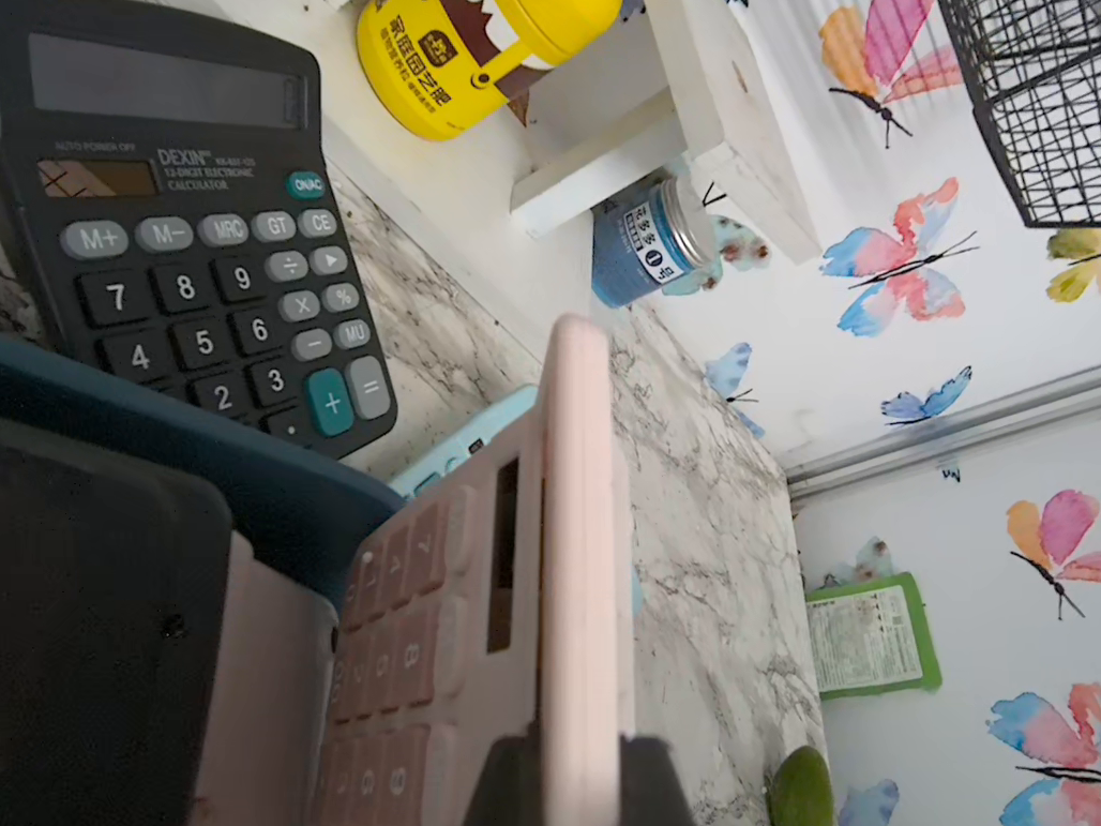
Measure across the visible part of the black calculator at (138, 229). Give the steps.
Actual size ≈ 11.1 cm
Opposite edges: (12, 259), (329, 185)
Size in pixels = √((329 − 12)² + (259 − 185)²) = 326 px
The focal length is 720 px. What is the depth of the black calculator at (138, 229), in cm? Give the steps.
Distance from the camera = focal length × actual size ÷ size in pixels = 720 × 11.1 ÷ 326 = 24.5 cm
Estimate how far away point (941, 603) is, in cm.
69.1
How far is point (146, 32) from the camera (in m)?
0.219
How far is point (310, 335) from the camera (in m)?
0.264
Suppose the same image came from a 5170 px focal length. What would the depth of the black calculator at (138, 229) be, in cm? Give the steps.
Distance from the camera = focal length × actual size ÷ size in pixels = 5170 × 11.1 ÷ 326 = 176.0 cm
